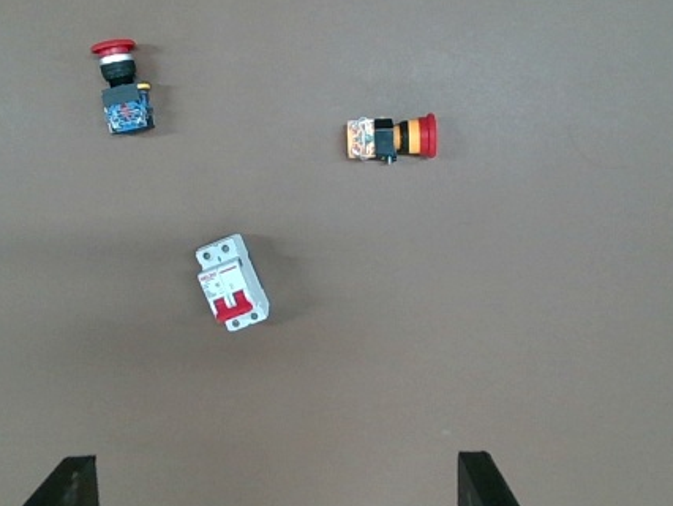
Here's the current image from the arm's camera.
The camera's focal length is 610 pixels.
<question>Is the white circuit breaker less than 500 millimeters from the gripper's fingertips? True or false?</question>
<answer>True.</answer>
